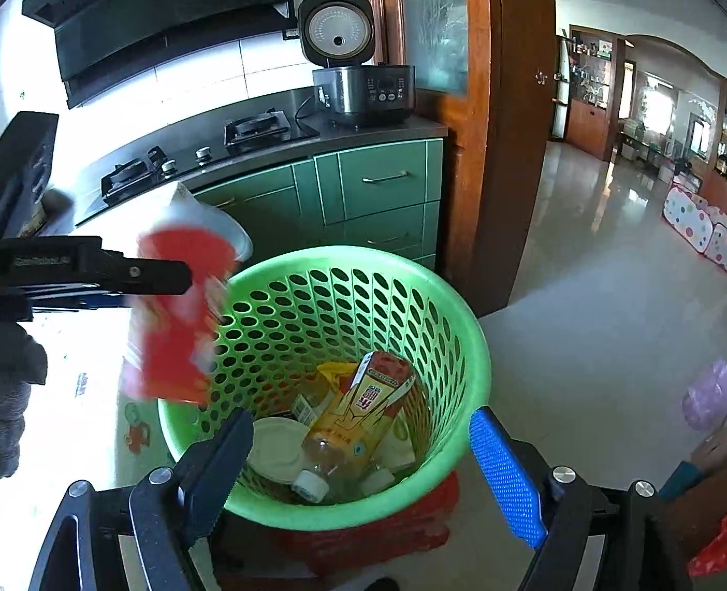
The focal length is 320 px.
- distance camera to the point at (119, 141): 868 mm.
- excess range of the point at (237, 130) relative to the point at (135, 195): 178 mm.
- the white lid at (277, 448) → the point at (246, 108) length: 1198 mm.
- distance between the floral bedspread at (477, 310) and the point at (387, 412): Not in view.
